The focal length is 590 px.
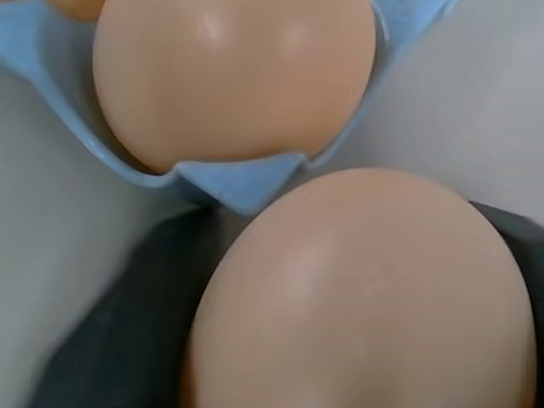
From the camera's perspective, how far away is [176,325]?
0.067 meters

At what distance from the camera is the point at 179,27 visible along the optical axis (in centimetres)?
7.6

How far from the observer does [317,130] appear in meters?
0.082

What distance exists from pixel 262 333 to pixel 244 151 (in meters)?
0.028

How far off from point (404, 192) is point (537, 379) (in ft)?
0.084

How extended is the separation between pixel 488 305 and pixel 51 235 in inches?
2.61

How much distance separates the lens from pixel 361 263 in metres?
0.062

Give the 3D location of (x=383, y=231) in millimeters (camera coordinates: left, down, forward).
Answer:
(-12, 3, 64)

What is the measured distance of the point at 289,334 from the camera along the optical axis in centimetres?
6.1

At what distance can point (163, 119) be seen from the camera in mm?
80

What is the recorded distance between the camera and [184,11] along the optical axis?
0.076m

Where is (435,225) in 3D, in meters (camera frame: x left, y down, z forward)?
(-0.019, 0.002, 0.066)

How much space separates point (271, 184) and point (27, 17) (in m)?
0.044

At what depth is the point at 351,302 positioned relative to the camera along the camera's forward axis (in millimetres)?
61

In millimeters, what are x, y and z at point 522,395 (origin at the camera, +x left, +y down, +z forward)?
(-27, 21, 62)

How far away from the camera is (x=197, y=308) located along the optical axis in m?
0.071

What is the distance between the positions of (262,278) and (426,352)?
0.019 m
